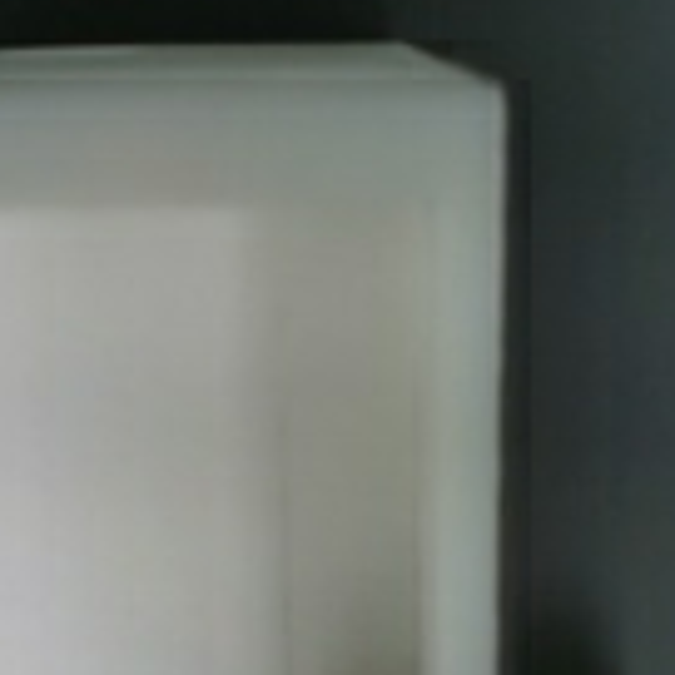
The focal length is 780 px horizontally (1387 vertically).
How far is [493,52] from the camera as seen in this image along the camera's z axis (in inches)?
6.53

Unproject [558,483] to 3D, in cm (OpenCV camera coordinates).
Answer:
(5.1, 1.9, 17.7)

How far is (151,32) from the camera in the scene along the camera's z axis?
6.51 inches

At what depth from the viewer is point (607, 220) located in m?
0.170

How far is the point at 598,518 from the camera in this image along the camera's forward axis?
0.179 meters

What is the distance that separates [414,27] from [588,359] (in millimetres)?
57

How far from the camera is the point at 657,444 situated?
0.582ft

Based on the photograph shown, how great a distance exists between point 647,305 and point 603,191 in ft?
0.060

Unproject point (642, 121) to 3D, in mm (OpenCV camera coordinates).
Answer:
(66, -26, 168)

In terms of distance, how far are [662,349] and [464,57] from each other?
0.194ft

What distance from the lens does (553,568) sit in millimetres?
180

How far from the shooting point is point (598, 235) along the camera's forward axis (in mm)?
171

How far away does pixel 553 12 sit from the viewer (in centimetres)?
16.5

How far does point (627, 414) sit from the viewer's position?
0.176 meters

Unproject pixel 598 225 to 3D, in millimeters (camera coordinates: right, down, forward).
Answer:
(57, -14, 171)
